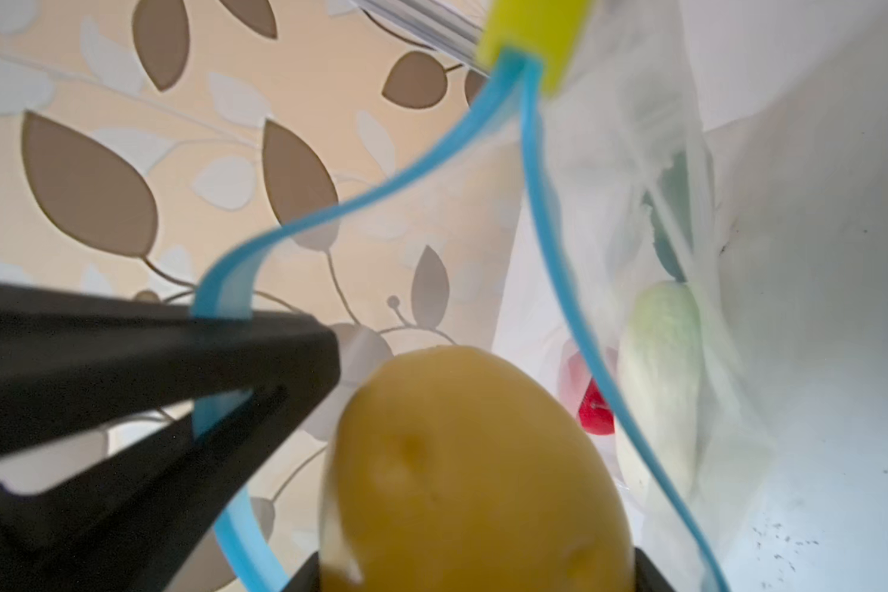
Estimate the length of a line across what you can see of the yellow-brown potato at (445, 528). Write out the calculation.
Physical size ≈ 6.1 cm
Endpoints: (320, 528), (628, 528)
Size in the image = 628 − 320 = 308 px
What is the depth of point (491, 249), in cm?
62.6
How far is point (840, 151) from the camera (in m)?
0.212
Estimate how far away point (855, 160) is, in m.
0.205
